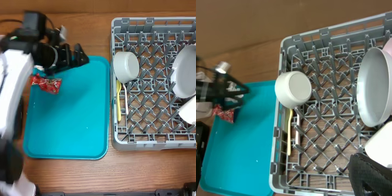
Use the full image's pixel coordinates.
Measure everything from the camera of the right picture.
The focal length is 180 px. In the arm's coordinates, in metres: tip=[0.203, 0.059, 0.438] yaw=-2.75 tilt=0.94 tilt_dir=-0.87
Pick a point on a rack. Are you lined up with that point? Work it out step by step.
Rack: at (330, 164)
Spot straight below the gripper: (340, 178)
Gap right in the picture ≈ -0.022 m
Gap up in the picture ≈ 0.037 m
Picture right, in the arm's axes = (cos(yaw), sin(yaw)) = (cos(-2.75), sin(-2.75)) = (-0.924, -0.382)
Picture up, in the arm's axes = (-sin(yaw), cos(yaw)) = (0.382, -0.924)
Move = gap right × picture right + gap up × picture up = -0.022 × (-0.924, -0.382) + 0.037 × (0.382, -0.924) = (0.034, -0.026) m
Goal = tip + move = (0.203, 0.059) + (0.034, -0.026) = (0.237, 0.033) m
Distance to move = √(0.034² + (-0.026)²) = 0.043 m
Lined up (within 0.02 m)? 0.043 ≥ 0.02, so no
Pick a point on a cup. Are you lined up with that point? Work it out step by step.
Cup: at (293, 90)
Spot straight below the gripper: (340, 178)
Gap right in the picture ≈ -0.088 m
Gap up in the picture ≈ 0.231 m
Picture right, in the arm's axes = (cos(yaw), sin(yaw)) = (cos(-2.75), sin(-2.75)) = (-0.924, -0.382)
Picture up, in the arm's axes = (-sin(yaw), cos(yaw)) = (0.382, -0.924)
Move = gap right × picture right + gap up × picture up = -0.088 × (-0.924, -0.382) + 0.231 × (0.382, -0.924) = (0.170, -0.180) m
Goal = tip + move = (0.203, 0.059) + (0.170, -0.180) = (0.373, -0.121) m
Distance to move = √(0.170² + (-0.180)²) = 0.248 m
Lined up (within 0.02 m)? 0.248 ≥ 0.02, so no
